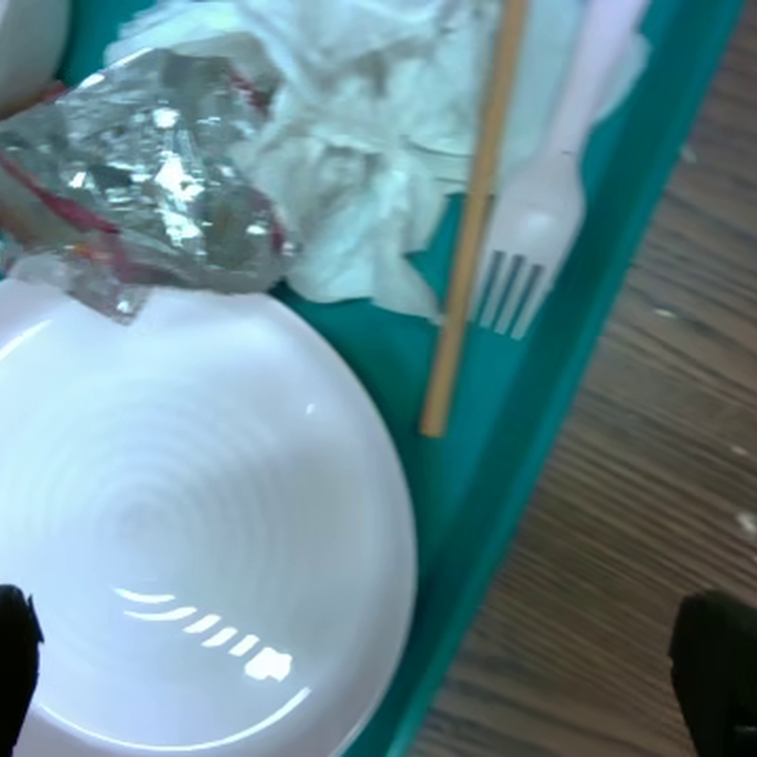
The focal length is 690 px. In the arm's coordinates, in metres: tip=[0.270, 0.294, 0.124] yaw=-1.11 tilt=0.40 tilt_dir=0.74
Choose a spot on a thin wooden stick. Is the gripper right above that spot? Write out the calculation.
Thin wooden stick: at (507, 43)
Going straight down, the gripper lands at: (400, 471)
Gap right in the picture ≈ 0.031 m
Gap up in the picture ≈ 0.128 m
Picture right, in the arm's axes = (cos(yaw), sin(yaw)) = (cos(-1.11), sin(-1.11)) = (0.445, -0.896)
Picture up, in the arm's axes = (-sin(yaw), cos(yaw)) = (0.896, 0.445)
Move = gap right × picture right + gap up × picture up = 0.031 × (0.445, -0.896) + 0.128 × (0.896, 0.445) = (0.128, 0.029) m
New position = tip + move = (0.270, 0.294) + (0.128, 0.029) = (0.398, 0.323) m
Distance to move = √(0.128² + 0.029²) = 0.131 m
Lined up (within 0.02 m)? 0.131 ≥ 0.02, so no
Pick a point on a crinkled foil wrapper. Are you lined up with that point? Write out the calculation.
Crinkled foil wrapper: at (110, 192)
Going straight down, the gripper lands at: (400, 471)
Gap right in the picture ≈ -0.075 m
Gap up in the picture ≈ 0.080 m
Picture right, in the arm's axes = (cos(yaw), sin(yaw)) = (cos(-1.11), sin(-1.11)) = (0.445, -0.896)
Picture up, in the arm's axes = (-sin(yaw), cos(yaw)) = (0.896, 0.445)
Move = gap right × picture right + gap up × picture up = -0.075 × (0.445, -0.896) + 0.080 × (0.896, 0.445) = (0.038, 0.103) m
New position = tip + move = (0.270, 0.294) + (0.038, 0.103) = (0.308, 0.397) m
Distance to move = √(0.038² + 0.103²) = 0.110 m
Lined up (within 0.02 m)? 0.110 ≥ 0.02, so no
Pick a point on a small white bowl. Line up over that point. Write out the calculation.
Small white bowl: at (3, 83)
Going straight down, the gripper lands at: (400, 471)
Gap right in the picture ≈ -0.122 m
Gap up in the picture ≈ 0.120 m
Picture right, in the arm's axes = (cos(yaw), sin(yaw)) = (cos(-1.11), sin(-1.11)) = (0.445, -0.896)
Picture up, in the arm's axes = (-sin(yaw), cos(yaw)) = (0.896, 0.445)
Move = gap right × picture right + gap up × picture up = -0.122 × (0.445, -0.896) + 0.120 × (0.896, 0.445) = (0.053, 0.163) m
New position = tip + move = (0.270, 0.294) + (0.053, 0.163) = (0.323, 0.457) m
Distance to move = √(0.053² + 0.163²) = 0.171 m
Lined up before the move (within 0.02 m)? 0.171 ≥ 0.02, so no
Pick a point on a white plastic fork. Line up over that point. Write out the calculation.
White plastic fork: at (539, 202)
Going straight down, the gripper lands at: (400, 471)
Gap right in the picture ≈ 0.041 m
Gap up in the picture ≈ 0.081 m
Picture right, in the arm's axes = (cos(yaw), sin(yaw)) = (cos(-1.11), sin(-1.11)) = (0.445, -0.896)
Picture up, in the arm's axes = (-sin(yaw), cos(yaw)) = (0.896, 0.445)
Move = gap right × picture right + gap up × picture up = 0.041 × (0.445, -0.896) + 0.081 × (0.896, 0.445) = (0.091, -0.001) m
New position = tip + move = (0.270, 0.294) + (0.091, -0.001) = (0.361, 0.293) m
Distance to move = √(0.091² + (-0.001)²) = 0.091 m
Lined up before the move (within 0.02 m)? 0.091 ≥ 0.02, so no
